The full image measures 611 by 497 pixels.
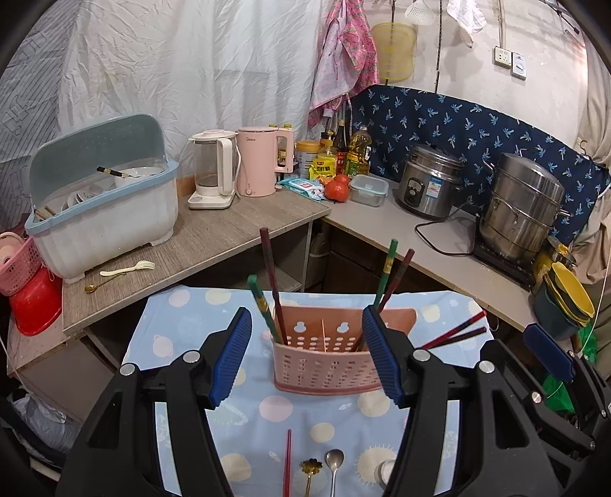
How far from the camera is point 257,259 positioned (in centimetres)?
105.0

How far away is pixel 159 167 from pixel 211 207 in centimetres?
20.8

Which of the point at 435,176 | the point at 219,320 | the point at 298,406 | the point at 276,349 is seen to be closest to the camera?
the point at 276,349

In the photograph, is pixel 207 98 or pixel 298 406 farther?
pixel 207 98

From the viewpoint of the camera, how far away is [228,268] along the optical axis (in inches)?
38.01

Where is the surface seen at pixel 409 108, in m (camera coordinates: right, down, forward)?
(0.508, -0.684, 0.920)

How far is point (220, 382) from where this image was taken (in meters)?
0.068

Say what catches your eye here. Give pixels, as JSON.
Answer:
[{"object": "gold flower spoon", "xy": [310, 468]}, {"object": "dish rack box", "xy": [102, 213]}, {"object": "silver spoon", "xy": [334, 461]}, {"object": "blue dotted cloth", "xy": [190, 344]}, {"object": "steamer pot", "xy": [523, 206]}, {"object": "red chopstick", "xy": [286, 462]}]

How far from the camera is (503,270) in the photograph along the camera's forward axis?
573 mm

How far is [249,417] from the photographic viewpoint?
274 mm

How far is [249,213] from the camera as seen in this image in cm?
67.3

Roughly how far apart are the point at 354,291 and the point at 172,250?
0.723 meters

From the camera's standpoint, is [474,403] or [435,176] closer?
[474,403]

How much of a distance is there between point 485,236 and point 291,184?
738 millimetres

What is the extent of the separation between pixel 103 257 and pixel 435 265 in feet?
2.794

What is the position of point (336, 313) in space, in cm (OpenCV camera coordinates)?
(3.9, 8.3, 29.0)

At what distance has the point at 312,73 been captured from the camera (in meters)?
0.878

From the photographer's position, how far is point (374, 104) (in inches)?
40.86
